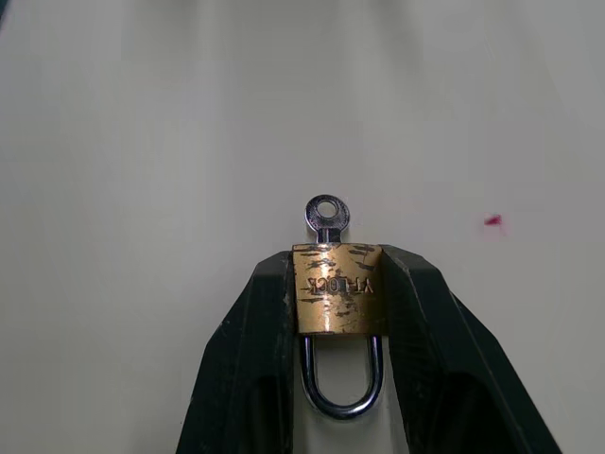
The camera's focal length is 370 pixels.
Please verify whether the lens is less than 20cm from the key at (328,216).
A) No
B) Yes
B
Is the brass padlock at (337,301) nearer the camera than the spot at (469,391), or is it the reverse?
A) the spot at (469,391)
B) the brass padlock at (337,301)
A
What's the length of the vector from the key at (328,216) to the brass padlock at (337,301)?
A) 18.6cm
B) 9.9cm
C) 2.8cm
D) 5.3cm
C
